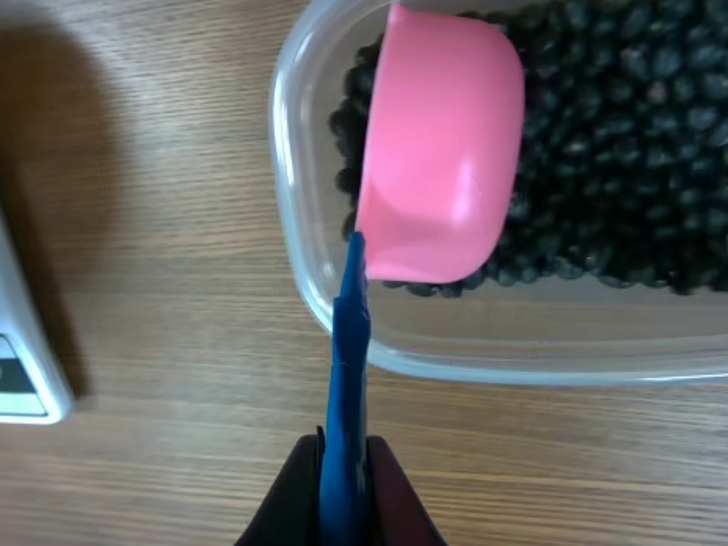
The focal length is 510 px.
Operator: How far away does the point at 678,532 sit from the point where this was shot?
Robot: 0.244 m
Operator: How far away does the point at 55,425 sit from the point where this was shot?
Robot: 0.299 m
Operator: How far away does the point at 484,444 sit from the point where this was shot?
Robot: 0.247 m
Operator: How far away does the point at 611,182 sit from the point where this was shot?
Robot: 0.167 m
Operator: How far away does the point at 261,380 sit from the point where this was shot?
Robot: 0.258 m
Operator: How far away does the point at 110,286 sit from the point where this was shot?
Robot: 0.255 m
